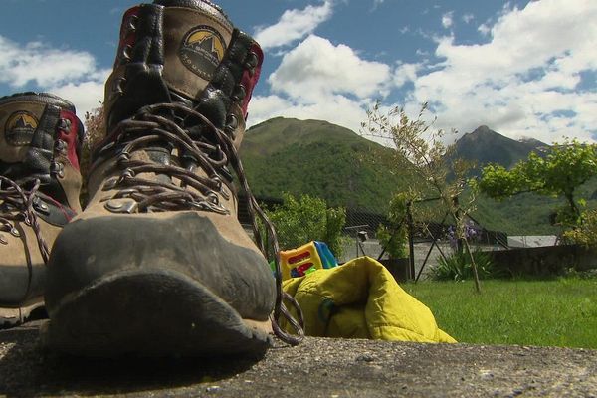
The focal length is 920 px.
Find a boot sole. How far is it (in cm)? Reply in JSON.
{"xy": [150, 319], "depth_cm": 45.7}
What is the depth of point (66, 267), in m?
0.47
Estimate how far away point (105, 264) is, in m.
0.46
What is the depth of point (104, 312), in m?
0.45
